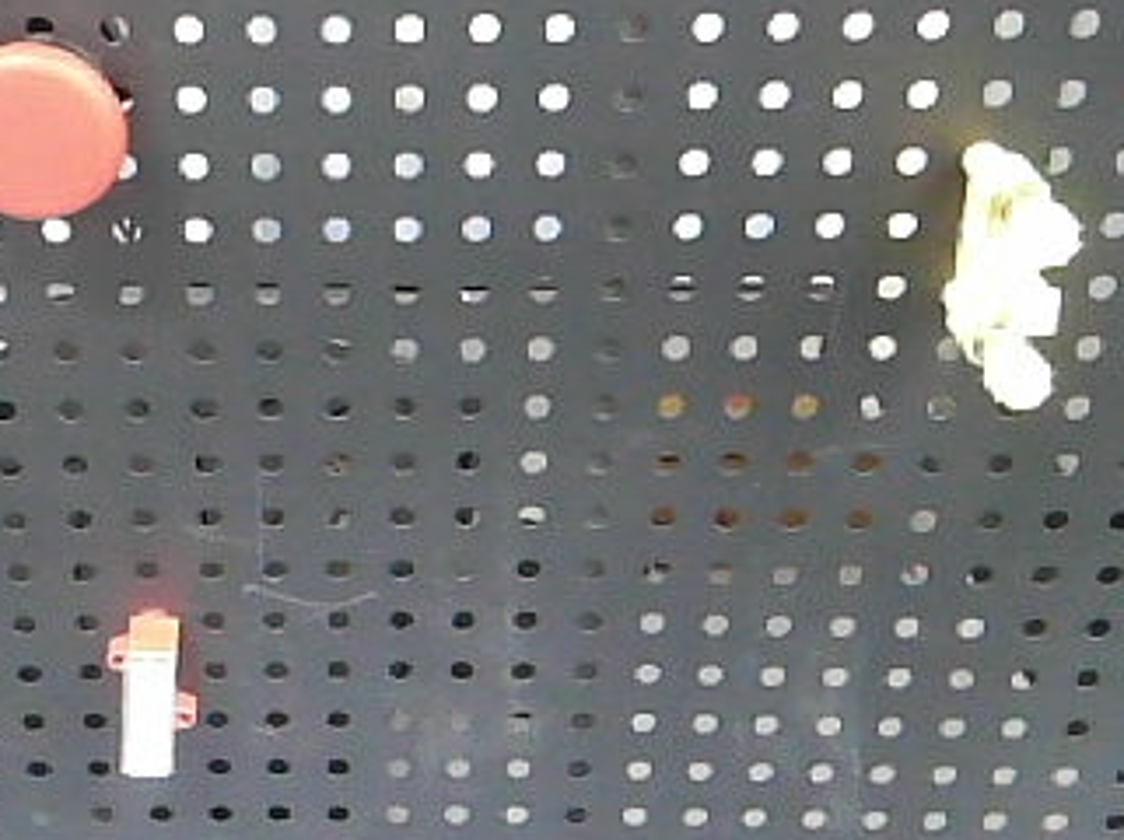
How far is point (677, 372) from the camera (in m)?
0.40
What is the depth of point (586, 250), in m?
0.39
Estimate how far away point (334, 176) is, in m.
0.38
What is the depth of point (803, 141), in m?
0.38
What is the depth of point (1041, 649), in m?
0.44
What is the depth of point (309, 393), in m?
0.41
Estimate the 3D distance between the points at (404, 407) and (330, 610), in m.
0.06
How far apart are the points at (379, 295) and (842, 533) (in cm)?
13.1
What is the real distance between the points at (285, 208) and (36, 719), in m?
0.16
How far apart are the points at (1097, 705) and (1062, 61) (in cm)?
17.7
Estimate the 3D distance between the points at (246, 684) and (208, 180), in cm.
14.1
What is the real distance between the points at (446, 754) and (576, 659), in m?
0.04
